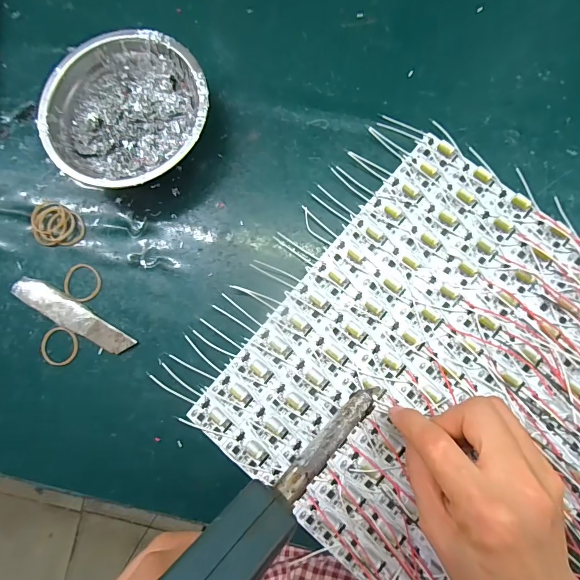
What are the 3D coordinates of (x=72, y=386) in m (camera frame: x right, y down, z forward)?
(-0.168, 0.075, 0.290)

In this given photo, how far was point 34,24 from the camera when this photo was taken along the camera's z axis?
0.340m

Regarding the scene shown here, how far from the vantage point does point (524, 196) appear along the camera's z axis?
0.282 m

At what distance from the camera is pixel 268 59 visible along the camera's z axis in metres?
0.321

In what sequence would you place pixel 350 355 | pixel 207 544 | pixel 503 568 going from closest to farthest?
pixel 207 544, pixel 503 568, pixel 350 355

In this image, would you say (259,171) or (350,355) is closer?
(350,355)

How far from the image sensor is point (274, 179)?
1.001 ft

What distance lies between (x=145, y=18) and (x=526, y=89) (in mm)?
329

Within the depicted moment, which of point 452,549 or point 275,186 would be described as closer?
point 452,549

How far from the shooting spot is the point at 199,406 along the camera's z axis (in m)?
0.279

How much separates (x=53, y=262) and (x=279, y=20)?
27.9 cm

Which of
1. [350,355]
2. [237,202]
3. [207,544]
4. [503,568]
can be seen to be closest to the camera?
[207,544]

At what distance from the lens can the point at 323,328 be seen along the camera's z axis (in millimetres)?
283

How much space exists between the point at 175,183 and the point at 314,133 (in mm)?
121

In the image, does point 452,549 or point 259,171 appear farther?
point 259,171

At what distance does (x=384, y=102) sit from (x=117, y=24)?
24.9 cm

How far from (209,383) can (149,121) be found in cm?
21.9

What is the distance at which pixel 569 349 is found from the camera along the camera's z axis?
0.267m

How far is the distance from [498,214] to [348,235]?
115mm

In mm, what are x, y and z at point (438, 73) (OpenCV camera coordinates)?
(122, -178, 308)

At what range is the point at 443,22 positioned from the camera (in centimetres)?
31.2

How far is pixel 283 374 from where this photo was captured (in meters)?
0.279

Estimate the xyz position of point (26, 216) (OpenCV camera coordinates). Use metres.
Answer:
(-0.220, -0.061, 0.312)
